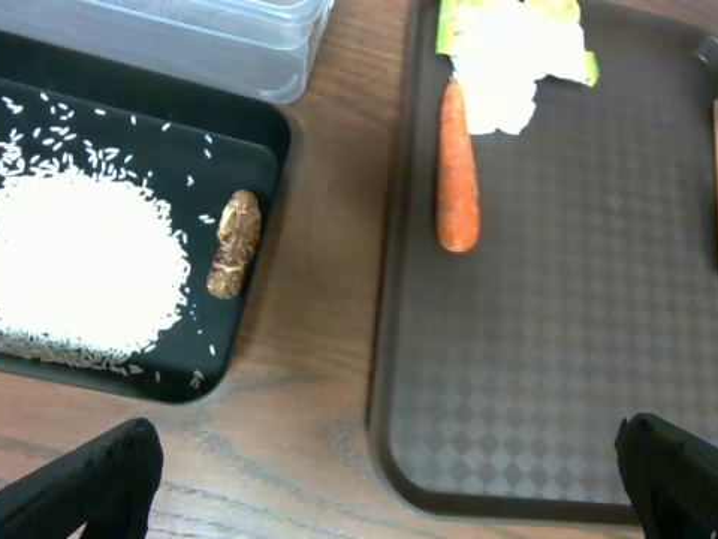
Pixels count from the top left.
1. Could you estimate how far point (x=433, y=421) is from the camera? Roughly is fine.
Around 31 cm
2. depth of point (x=269, y=225)
Roughly is fine.
Around 33 cm
3. Estimate how far from the lens point (x=210, y=96) is. Roughly is fine.
Around 33 cm
4. Not the pixel distance, the real one: how far is point (x=503, y=511) from point (x=269, y=225)? Roughly is fine.
Around 23 cm
5. Please report the distance between the lens and point (x=503, y=511). Roughly is fine.
Around 29 cm
